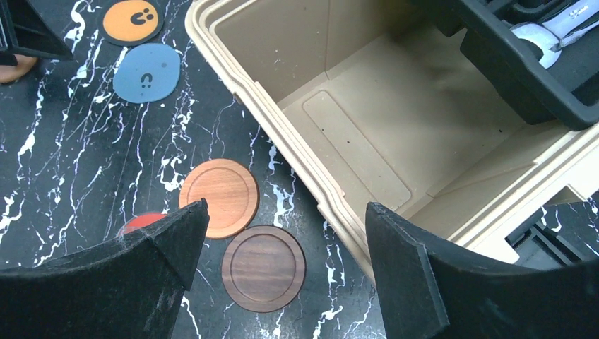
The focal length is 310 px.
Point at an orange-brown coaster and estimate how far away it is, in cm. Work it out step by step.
Location: (219, 198)
Opposite edges: (195, 167), (247, 225)
Size in pixels = √((247 − 195)² + (225 − 167)²) = 78 px
Actual size ≈ 9.0 cm
Depth = focal length × actual size / size in pixels = 310 × 9.0 / 78 = 35.8 cm
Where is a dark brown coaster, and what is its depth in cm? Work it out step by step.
Location: (263, 268)
Opposite edges: (263, 225), (263, 312)
Size in pixels = 312 − 225 = 87 px
Actual size ≈ 8.8 cm
Depth = focal length × actual size / size in pixels = 310 × 8.8 / 87 = 31.4 cm
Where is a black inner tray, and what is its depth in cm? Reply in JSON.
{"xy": [537, 78], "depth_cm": 18.5}
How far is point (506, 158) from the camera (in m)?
0.242
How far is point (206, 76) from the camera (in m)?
0.386
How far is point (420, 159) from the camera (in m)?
0.348
